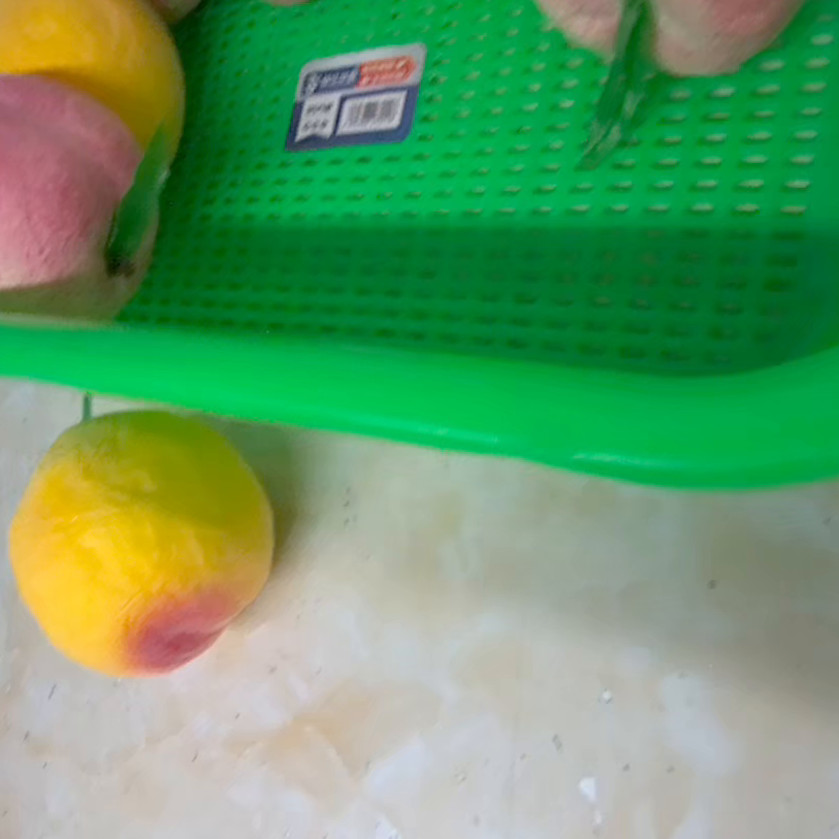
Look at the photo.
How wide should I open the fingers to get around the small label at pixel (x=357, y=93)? 3.5 centimetres
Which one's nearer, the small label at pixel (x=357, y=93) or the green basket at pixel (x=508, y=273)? the green basket
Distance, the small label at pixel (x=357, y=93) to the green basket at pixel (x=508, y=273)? 9.7 centimetres
